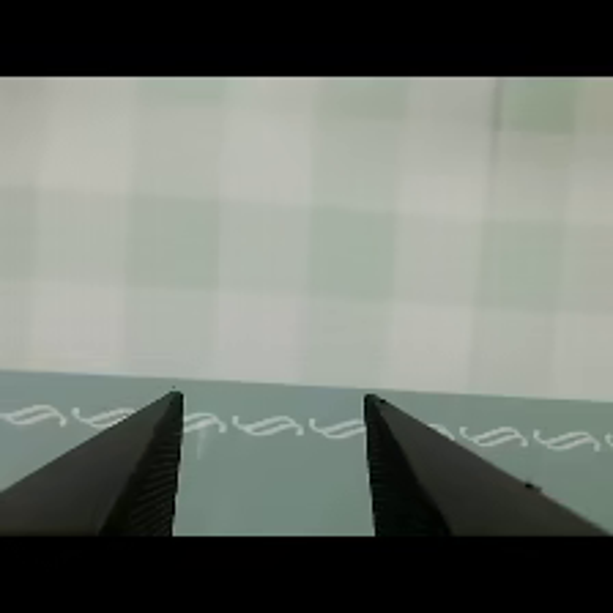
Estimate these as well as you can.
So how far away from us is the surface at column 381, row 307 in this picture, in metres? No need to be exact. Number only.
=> 0.30
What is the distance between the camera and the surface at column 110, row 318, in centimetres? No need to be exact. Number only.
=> 29
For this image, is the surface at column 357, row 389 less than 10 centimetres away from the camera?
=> no
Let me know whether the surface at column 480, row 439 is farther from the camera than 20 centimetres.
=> yes
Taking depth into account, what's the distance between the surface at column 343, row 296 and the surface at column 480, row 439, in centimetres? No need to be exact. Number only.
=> 9
